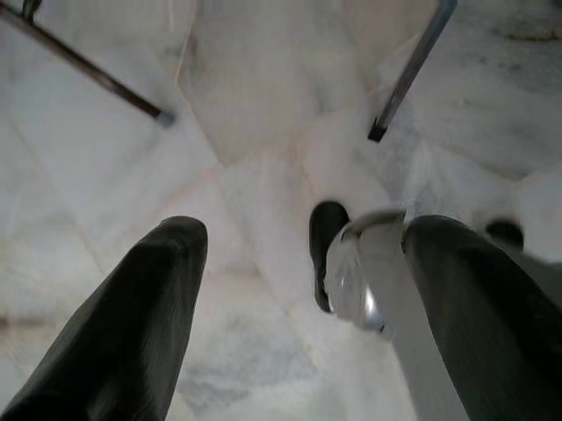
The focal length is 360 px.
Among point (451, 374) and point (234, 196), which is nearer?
point (451, 374)

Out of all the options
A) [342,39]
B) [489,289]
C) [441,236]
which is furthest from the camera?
[342,39]

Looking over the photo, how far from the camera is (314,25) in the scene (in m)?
0.602

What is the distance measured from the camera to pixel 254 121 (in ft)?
2.023

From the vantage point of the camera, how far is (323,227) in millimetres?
578

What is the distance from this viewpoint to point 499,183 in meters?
0.615

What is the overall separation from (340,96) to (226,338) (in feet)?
1.564

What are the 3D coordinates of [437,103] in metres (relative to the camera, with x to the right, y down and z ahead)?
(0.263, -0.182, 0.606)

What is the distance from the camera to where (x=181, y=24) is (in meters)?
0.606

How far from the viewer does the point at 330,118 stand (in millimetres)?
613

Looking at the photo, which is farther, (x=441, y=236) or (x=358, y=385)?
(x=358, y=385)

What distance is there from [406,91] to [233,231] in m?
0.359

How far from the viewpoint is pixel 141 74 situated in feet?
2.008

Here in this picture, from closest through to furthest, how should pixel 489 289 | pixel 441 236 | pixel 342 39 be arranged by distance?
pixel 489 289 < pixel 441 236 < pixel 342 39

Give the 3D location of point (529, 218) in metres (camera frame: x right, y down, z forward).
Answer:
(0.431, 0.017, 0.619)

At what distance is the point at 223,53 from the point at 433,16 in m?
0.343

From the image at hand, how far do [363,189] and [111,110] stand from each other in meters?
0.462

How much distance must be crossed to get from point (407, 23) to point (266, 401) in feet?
2.338

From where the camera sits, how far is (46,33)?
0.493 metres

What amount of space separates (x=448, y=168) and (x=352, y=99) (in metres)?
0.206

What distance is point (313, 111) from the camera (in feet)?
2.012

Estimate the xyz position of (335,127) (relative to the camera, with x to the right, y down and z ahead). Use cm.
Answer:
(8.9, -14.2, 61.4)

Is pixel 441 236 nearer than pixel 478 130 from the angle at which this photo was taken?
Yes
